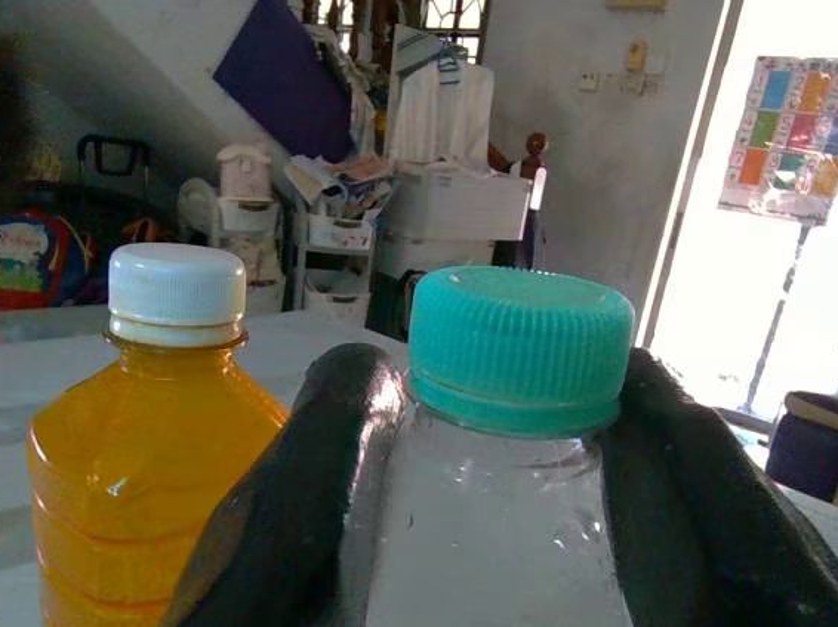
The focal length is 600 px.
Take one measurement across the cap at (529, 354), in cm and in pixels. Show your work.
Physical size ≈ 2.9 cm
Endpoints: (407, 338), (627, 367)
Size in the image = √((627 - 407)² + (367 - 338)²) = 222 px
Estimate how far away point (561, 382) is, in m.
0.071
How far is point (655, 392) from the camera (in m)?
0.080
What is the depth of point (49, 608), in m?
0.152
